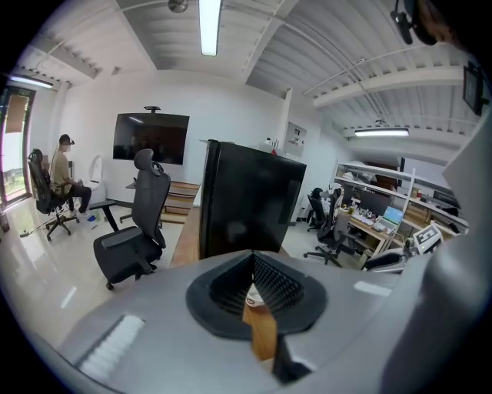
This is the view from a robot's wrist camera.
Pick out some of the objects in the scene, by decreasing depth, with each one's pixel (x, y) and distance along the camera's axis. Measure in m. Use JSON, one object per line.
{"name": "black monitor", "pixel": [348, 192], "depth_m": 2.397}
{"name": "black office chair", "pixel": [319, 218], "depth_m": 2.265}
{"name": "black office chair", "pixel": [334, 232], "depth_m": 1.320}
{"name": "small white object", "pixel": [254, 298], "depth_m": 0.263}

